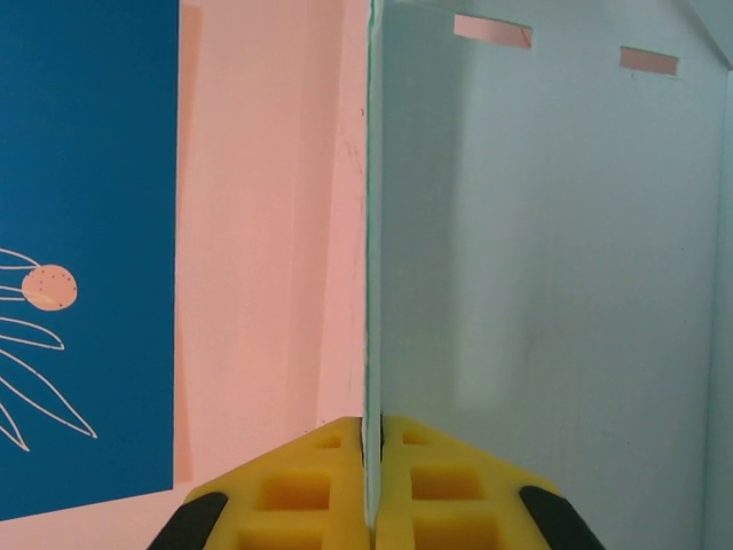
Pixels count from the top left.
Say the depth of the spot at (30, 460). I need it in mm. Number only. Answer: 357
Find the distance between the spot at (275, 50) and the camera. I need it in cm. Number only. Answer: 37.6
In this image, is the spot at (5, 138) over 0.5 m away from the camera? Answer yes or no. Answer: no
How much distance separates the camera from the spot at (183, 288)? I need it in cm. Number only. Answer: 38.1
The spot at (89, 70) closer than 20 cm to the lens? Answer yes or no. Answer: no
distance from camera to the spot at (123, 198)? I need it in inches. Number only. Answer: 13.9
